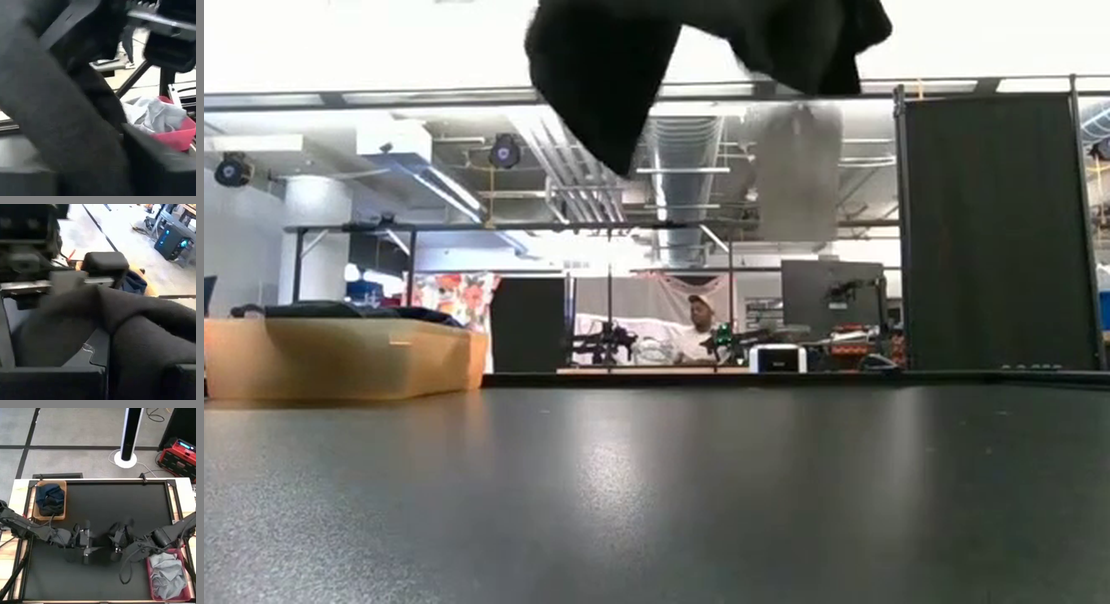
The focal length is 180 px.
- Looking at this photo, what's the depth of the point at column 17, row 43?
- ~2.9 in
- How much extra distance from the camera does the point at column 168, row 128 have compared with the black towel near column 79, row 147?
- ~14.1 in
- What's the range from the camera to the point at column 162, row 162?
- ~2.6 in
